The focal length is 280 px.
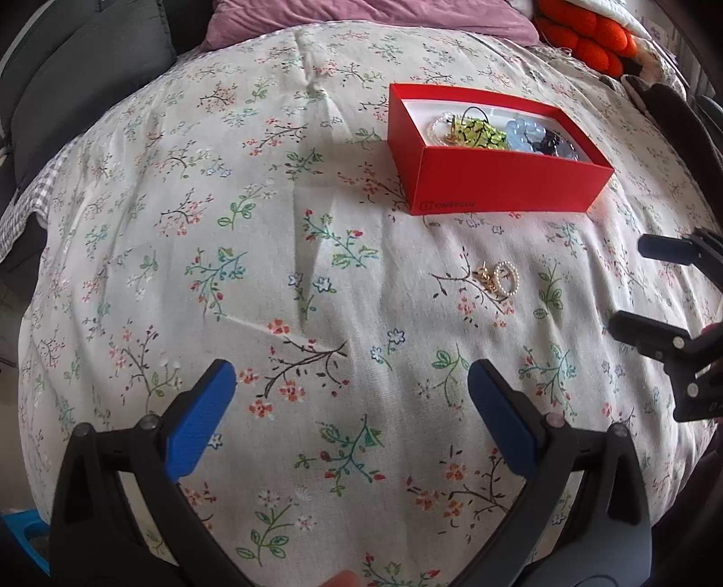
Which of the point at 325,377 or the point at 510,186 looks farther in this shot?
the point at 510,186

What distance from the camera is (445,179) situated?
0.499 ft

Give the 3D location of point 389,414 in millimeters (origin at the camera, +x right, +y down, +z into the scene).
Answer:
(19, 63, 124)

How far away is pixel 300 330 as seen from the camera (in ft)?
0.467

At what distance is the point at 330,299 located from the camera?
14.8cm

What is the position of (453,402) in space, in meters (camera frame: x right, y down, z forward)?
(0.052, 0.059, 0.124)

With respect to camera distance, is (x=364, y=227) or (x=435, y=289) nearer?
(x=435, y=289)

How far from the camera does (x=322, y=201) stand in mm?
178

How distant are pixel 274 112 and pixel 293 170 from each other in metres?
0.103

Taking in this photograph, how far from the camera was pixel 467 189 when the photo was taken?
0.524 ft

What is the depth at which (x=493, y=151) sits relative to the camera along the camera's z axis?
13.2 cm

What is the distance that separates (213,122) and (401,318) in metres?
0.287

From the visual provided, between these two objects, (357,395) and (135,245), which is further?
(135,245)

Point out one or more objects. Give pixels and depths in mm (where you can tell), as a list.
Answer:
- open red box (505,180): 151 mm
- orange cushion (583,32)

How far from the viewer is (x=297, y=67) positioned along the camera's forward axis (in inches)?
10.32

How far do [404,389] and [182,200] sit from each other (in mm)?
217

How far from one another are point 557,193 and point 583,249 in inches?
1.87

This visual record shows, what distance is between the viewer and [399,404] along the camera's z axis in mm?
126
